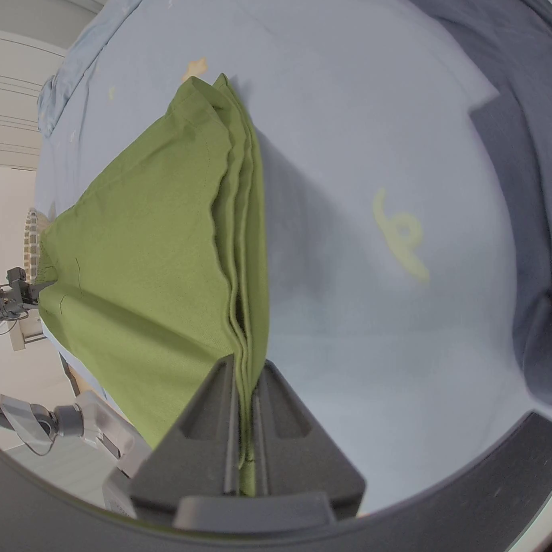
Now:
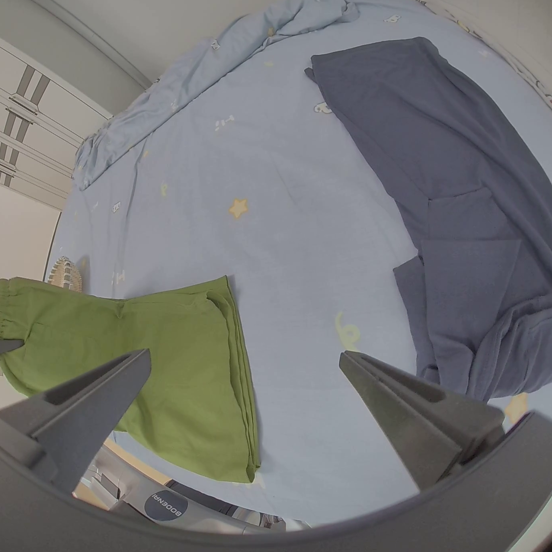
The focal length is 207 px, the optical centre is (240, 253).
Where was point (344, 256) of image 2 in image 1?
[374, 91]
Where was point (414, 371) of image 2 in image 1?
[511, 306]
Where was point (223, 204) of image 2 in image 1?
[174, 73]
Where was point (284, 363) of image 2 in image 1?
[279, 294]
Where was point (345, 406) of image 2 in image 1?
[391, 371]
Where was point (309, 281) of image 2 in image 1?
[314, 138]
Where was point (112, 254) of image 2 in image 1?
[70, 188]
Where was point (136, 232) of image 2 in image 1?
[88, 153]
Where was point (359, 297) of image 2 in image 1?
[416, 158]
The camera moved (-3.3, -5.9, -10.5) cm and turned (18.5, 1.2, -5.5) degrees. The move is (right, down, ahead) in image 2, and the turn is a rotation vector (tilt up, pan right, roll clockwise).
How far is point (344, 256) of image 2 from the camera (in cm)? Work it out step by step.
Same point in image 1: (374, 91)
Lens distortion: too large to triangulate
Depth ≈ 22.1 cm
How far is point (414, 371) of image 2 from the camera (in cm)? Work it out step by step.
Same point in image 1: (511, 306)
Lens distortion: too large to triangulate
Depth ≈ 14.9 cm
